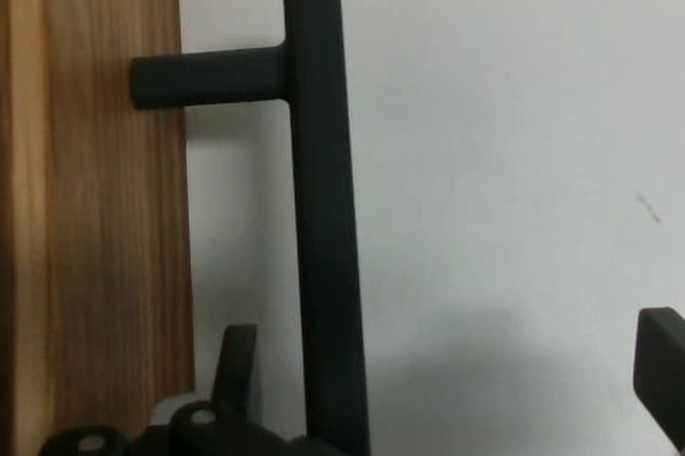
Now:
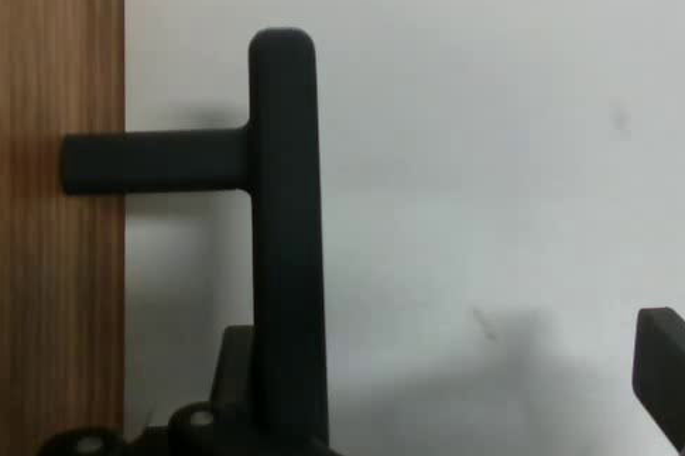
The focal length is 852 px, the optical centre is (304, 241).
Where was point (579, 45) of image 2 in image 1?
out of view
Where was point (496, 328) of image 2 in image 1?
[657, 212]
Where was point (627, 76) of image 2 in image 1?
out of view
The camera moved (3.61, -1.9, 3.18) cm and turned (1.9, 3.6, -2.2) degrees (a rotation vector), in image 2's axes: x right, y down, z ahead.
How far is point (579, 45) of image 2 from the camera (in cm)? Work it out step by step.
Same point in image 1: out of view, so can't triangulate
Depth ≈ 23.3 cm
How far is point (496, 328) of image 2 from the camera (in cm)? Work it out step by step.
Same point in image 1: (657, 212)
Lens distortion: small
Corrected for the turn = (657, 212) rotated by (-1.9, -3.6, 2.2) degrees = (596, 253)
Parallax in x = 596 - 496 = 100 px
Pixels from centre = 596 - 304 = 292 px
Depth = (focal length × move right - pixels from centre × move ahead) / parallax = (852 × 3.61 - 292 × 3.18) / 100 = (3075.72 - 928.56) / 100 = 2147.16 / 100 = 21.5 cm
